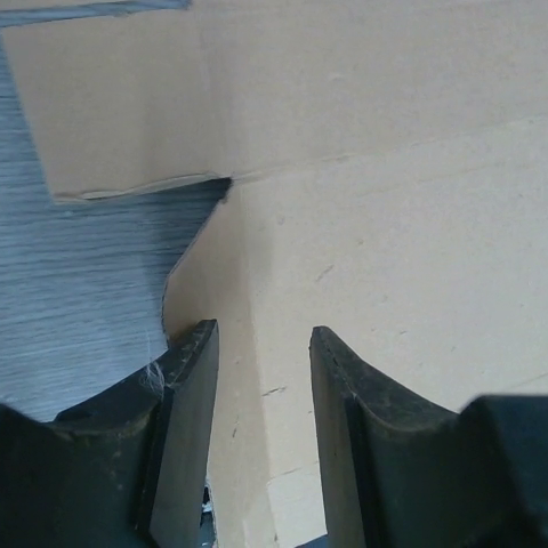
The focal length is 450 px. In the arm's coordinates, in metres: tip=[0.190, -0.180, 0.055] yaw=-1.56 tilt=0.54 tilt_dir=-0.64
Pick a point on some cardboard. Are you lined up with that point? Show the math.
Cardboard: pixel (427, 153)
Spot straight below the gripper: (228, 277)
Error right in the image ≈ 0.092 m
Error up in the image ≈ 0.044 m
Image right, in the arm's axes = (cos(yaw), sin(yaw)) = (cos(-1.56), sin(-1.56)) = (0.011, -1.000)
Image up, in the arm's axes = (-sin(yaw), cos(yaw)) = (1.000, 0.011)
Move = error right * image right + error up * image up = 0.092 * (0.011, -1.000) + 0.044 * (1.000, 0.011) = (0.045, -0.092) m
Target = tip + move = (0.190, -0.180) + (0.045, -0.092) = (0.235, -0.272) m
Length of the move = sqrt(0.045^2 + (-0.092)^2) = 0.102 m
Lined up (within 0.02 m)? 0.102 >= 0.02, so no
